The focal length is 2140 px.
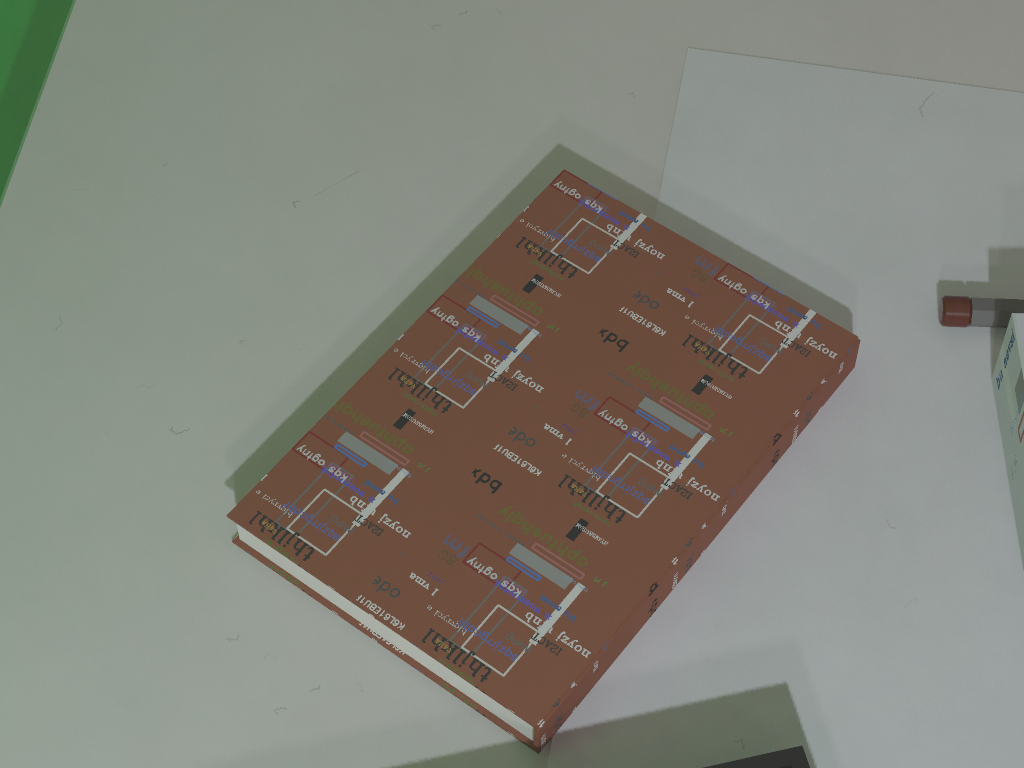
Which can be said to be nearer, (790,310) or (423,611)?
(423,611)

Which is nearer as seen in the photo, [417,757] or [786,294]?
[417,757]

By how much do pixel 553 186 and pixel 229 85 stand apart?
0.137 metres

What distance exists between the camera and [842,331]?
0.709 m

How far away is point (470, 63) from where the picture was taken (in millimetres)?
803

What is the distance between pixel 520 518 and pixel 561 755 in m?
0.076

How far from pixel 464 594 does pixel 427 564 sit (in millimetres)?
16

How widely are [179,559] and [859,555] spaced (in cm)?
21.6

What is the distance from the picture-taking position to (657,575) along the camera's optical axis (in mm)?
656

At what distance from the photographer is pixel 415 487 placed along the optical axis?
67.5cm

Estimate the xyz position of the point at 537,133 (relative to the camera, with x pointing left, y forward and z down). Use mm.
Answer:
(-9, 783, -92)

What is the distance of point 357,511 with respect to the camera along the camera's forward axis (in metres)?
0.670

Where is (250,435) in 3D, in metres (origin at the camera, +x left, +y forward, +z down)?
(0.086, 0.707, 0.017)

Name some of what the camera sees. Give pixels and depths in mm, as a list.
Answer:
- book (545,454): 682 mm

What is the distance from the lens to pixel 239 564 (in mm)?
679

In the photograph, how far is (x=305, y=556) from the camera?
0.660m

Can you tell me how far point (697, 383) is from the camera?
69.7cm

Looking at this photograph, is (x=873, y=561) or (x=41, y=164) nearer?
(x=873, y=561)
